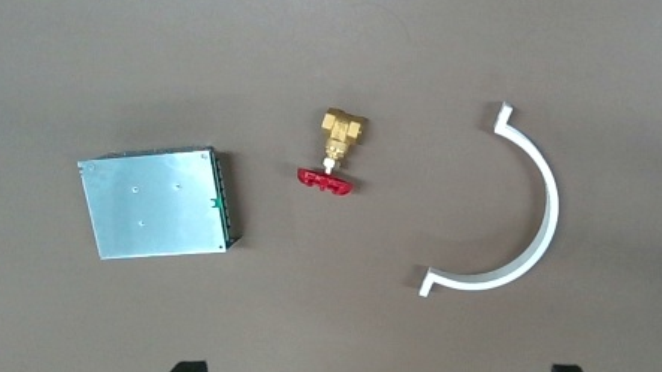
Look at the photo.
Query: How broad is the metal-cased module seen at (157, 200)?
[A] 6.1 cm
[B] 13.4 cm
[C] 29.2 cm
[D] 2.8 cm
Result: B
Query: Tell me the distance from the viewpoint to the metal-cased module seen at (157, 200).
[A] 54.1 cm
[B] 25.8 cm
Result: A
